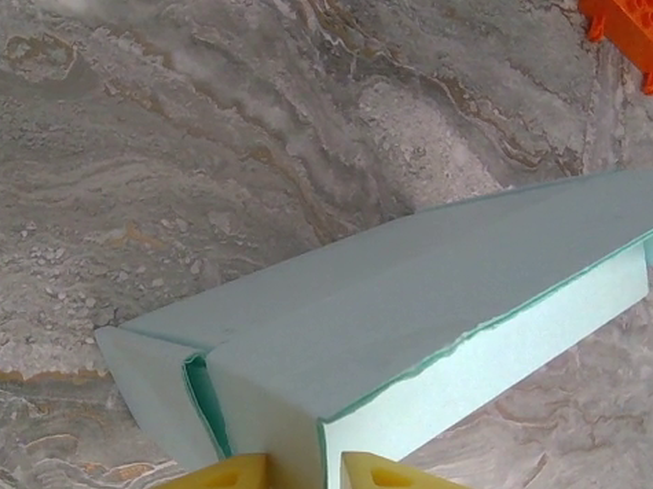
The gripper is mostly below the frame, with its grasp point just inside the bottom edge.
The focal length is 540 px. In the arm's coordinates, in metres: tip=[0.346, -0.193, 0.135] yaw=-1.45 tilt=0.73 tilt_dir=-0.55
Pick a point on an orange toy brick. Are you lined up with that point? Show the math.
Orange toy brick: at (627, 13)
Where the gripper would land, going straight down: (304, 483)
Offset right in the image: about 0.277 m
Offset up in the image: about 0.221 m
Image right, in the arm's axes = (cos(yaw), sin(yaw)) = (cos(-1.45), sin(-1.45)) = (0.121, -0.993)
Image up, in the arm's axes = (-sin(yaw), cos(yaw)) = (0.993, 0.121)
Move = offset right * image right + offset up * image up = 0.277 * (0.121, -0.993) + 0.221 * (0.993, 0.121) = (0.253, -0.248) m
New position = tip + move = (0.346, -0.193) + (0.253, -0.248) = (0.599, -0.441) m
Length of the move = sqrt(0.253^2 + (-0.248)^2) = 0.354 m
Lined up (within 0.02 m)? 0.354 >= 0.02, so no
